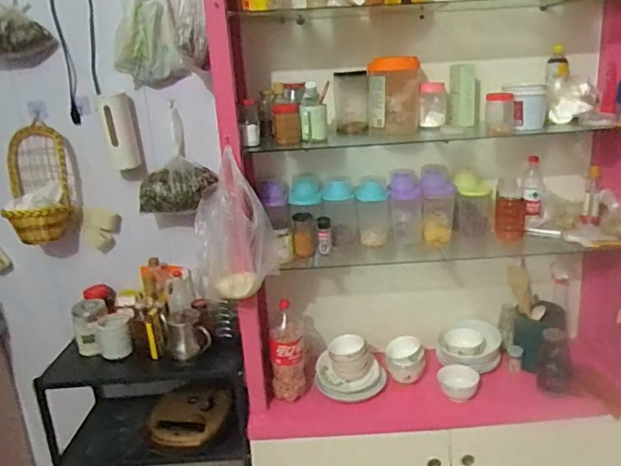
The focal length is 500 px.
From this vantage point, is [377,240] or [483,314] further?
[483,314]

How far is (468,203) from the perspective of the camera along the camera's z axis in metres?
1.464

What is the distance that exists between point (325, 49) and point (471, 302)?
0.960 meters

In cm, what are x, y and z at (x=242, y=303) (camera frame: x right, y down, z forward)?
(-18.4, 19.2, 139.0)

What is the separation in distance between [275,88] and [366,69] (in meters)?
0.270

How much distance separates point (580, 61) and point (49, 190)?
1619 millimetres

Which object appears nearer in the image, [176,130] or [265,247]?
[265,247]

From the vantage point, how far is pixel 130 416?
1665 mm

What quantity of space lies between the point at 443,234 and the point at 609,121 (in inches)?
21.34

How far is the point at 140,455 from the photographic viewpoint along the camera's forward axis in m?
1.559

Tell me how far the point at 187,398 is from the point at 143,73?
3.325 ft

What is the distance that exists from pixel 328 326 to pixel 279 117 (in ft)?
2.496

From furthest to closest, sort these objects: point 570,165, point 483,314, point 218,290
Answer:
point 483,314 > point 570,165 > point 218,290

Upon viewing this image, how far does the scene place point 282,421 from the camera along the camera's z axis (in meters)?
1.519

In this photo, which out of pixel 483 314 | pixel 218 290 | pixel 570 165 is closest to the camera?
pixel 218 290

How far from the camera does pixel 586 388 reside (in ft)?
4.765

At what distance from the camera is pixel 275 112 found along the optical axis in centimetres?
143.8

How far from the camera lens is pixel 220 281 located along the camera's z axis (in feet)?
4.250

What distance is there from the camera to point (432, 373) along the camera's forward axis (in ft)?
5.418

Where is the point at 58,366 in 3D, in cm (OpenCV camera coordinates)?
(-74.7, 39.4, 154.1)

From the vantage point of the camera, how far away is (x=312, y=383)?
160.9 centimetres

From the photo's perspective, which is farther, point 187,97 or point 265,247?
point 187,97

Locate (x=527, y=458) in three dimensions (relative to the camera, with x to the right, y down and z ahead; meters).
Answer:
(0.638, 0.660, 1.483)
